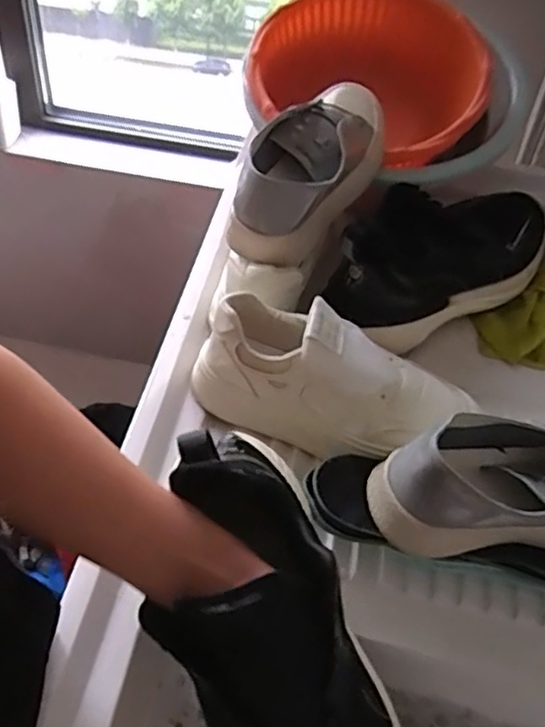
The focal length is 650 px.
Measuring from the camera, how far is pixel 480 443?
54.2 cm

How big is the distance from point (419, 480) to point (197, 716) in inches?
9.96

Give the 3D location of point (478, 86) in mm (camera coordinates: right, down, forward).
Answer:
(248, -338, 832)

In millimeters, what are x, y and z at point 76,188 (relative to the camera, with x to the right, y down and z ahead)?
(-478, -420, 1551)

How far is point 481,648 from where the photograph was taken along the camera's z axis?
51.7 centimetres

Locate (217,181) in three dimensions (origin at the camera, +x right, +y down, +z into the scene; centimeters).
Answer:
(-12.2, -38.0, 137.6)

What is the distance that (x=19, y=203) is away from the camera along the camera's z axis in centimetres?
166.5

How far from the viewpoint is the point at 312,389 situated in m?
0.557

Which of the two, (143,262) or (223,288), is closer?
(223,288)

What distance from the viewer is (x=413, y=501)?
1.561 ft

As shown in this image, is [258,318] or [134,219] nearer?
[258,318]

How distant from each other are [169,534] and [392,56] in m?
0.720

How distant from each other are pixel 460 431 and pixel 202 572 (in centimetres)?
23.5

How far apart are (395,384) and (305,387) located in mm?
75

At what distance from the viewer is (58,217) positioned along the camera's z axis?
65.44 inches

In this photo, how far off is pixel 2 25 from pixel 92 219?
46.3cm

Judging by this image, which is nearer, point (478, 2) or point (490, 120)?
point (490, 120)

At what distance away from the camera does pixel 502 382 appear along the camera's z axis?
711 mm

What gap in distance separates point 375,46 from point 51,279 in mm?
1243

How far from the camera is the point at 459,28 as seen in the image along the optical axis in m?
0.809

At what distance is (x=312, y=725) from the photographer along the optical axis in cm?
39.4

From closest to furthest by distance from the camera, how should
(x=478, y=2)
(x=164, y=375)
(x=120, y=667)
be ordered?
(x=120, y=667), (x=164, y=375), (x=478, y=2)

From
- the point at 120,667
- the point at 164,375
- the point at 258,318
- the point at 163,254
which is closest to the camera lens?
the point at 120,667
